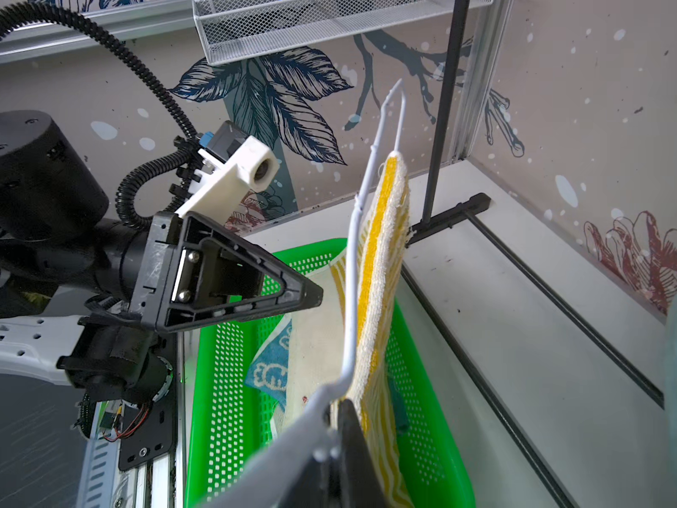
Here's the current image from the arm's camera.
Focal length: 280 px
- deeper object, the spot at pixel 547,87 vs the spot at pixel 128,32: the spot at pixel 547,87
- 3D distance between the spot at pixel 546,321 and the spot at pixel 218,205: 19.6 inches
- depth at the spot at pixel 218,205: 8.4 inches
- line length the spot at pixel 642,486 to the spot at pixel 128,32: 32.5 inches
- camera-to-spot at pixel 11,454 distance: 15.4 inches
